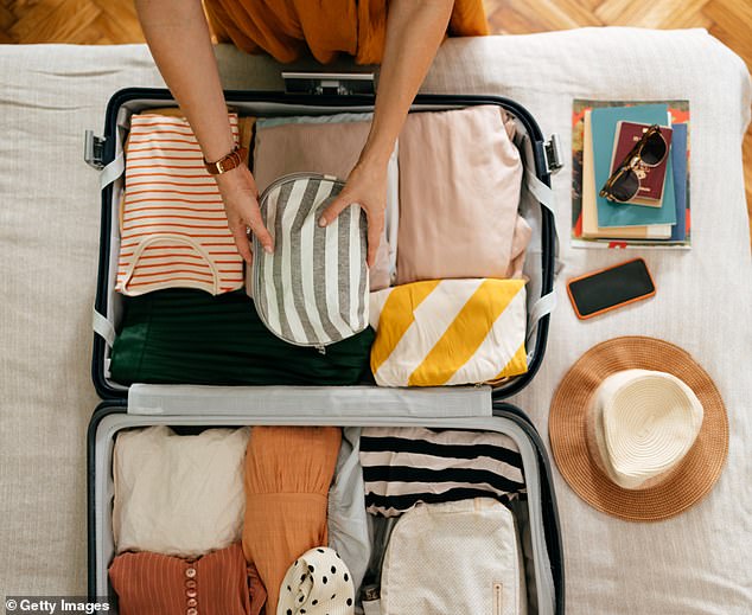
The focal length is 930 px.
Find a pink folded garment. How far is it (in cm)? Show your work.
Location: (459, 198)
Endpoints: (457, 110), (461, 276)
Size in the image = sqrt((461 - 457)^2 + (276 - 110)^2) = 166 px
Real size ≈ 26.5 cm
Distance = focal length * real size / size in the image = 930 * 26.5 / 166 = 148.5 cm
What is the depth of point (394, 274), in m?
1.504
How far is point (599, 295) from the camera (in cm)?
159.8
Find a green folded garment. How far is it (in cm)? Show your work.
Location: (222, 346)
Endpoints: (120, 332), (367, 363)
Size in the image = sqrt((367 - 120)^2 + (363 - 332)^2) = 249 px
Real size ≈ 39.5 cm
Distance = focal length * real size / size in the image = 930 * 39.5 / 249 = 147.5 cm
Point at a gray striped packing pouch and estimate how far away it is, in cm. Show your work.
Location: (311, 263)
Endpoints: (301, 173), (323, 351)
Size in the image = sqrt((323 - 301)^2 + (351 - 173)^2) = 179 px
Real size ≈ 26.4 cm
Distance = focal length * real size / size in the image = 930 * 26.4 / 179 = 137.2 cm
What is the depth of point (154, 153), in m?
1.479
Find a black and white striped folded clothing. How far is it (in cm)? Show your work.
Location: (437, 467)
Endpoints: (363, 468), (521, 466)
Size in the image = sqrt((521 - 363)^2 + (468 - 466)^2) = 158 px
Real size ≈ 25.6 cm
Distance = focal length * real size / size in the image = 930 * 25.6 / 158 = 150.7 cm
